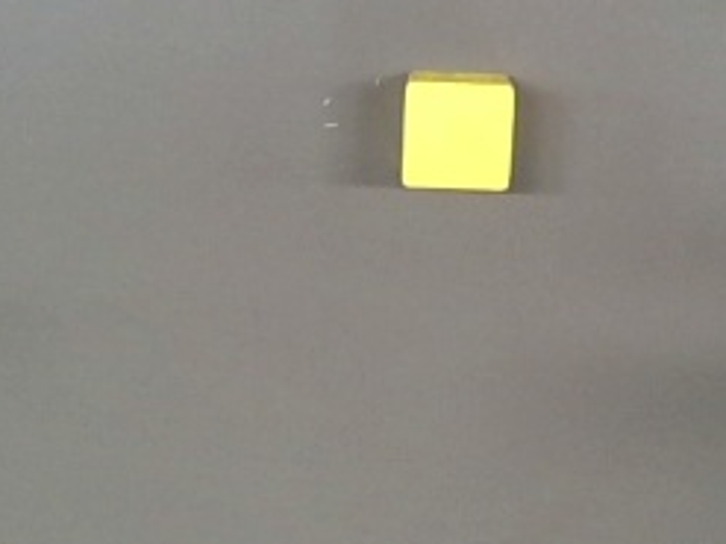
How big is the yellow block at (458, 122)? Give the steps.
True size: about 5.2 cm
Edge pixels: (456, 190), (460, 75)
Size in the image = sqrt((460 - 456)^2 + (190 - 75)^2) = 115 px
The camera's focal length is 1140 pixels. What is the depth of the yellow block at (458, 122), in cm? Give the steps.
Distance = focal length * true size / size in the image = 1140 * 5.2 / 115 = 51.5 cm
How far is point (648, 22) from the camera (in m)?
0.562
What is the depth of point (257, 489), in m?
0.614
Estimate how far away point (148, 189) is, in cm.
58.5
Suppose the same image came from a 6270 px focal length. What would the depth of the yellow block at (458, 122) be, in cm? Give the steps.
Distance = focal length * true size / size in the image = 6270 * 5.2 / 115 = 283.5 cm
